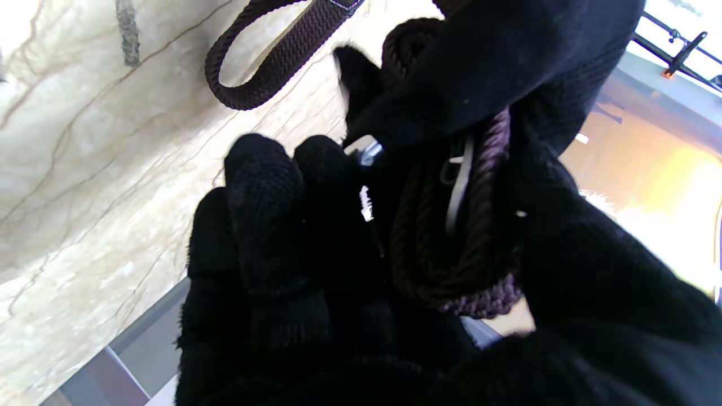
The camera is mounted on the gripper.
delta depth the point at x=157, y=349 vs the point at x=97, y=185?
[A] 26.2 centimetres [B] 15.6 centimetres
B
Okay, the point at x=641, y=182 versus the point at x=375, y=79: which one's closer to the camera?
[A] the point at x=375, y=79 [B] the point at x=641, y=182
A
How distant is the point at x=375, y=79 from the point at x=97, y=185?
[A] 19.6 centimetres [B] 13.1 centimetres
A
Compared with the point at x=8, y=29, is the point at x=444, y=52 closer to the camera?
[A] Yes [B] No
A
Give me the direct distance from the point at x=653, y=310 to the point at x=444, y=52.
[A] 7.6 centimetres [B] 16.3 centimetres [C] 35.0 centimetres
A
